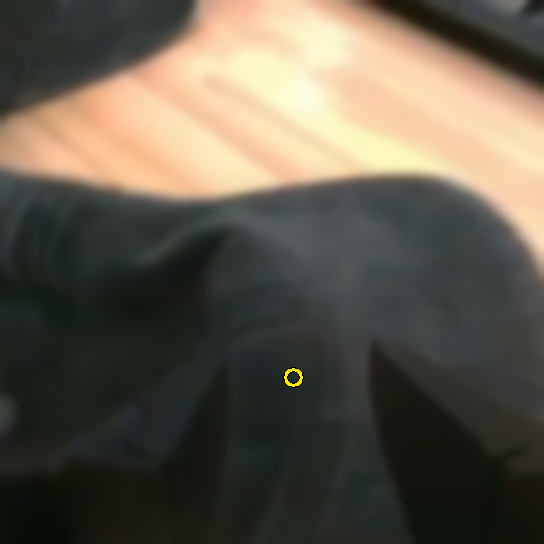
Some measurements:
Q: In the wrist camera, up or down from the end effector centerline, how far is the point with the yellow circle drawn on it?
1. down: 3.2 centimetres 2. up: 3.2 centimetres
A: 1
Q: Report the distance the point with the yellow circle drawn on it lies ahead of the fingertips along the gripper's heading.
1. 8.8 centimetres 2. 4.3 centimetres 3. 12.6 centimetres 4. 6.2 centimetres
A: 2
